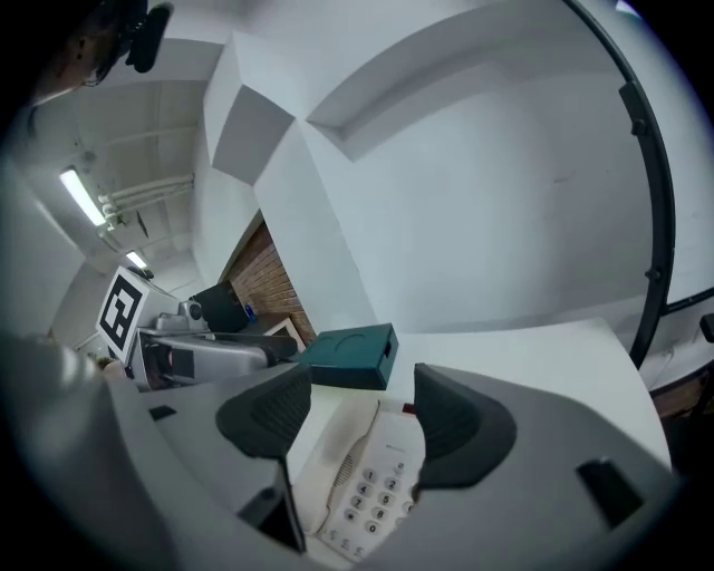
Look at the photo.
How far is the point at 315,410 from me, looking through this camera? (in m) Number only.
0.294
i need the depth for the point at 349,263
(in m) Number only.
0.483
Calculate the distance from the point at 441,426 to the point at 315,410. (in m) Number only.
0.333
How far off is the point at 263,327 from whoever took this picture? (in m) Number only.
1.187
Tell me if the point at 358,184 is beyond 0.76 m from the camera.
No.
